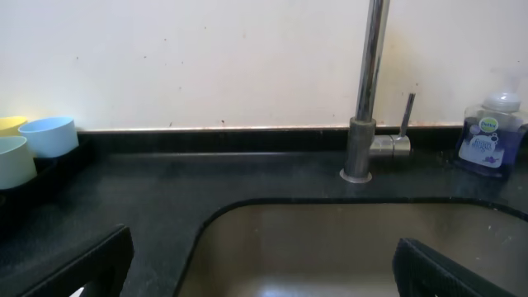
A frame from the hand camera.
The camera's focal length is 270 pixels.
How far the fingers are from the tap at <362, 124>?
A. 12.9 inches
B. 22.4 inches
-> A
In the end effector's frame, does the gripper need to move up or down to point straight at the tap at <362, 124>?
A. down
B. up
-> A
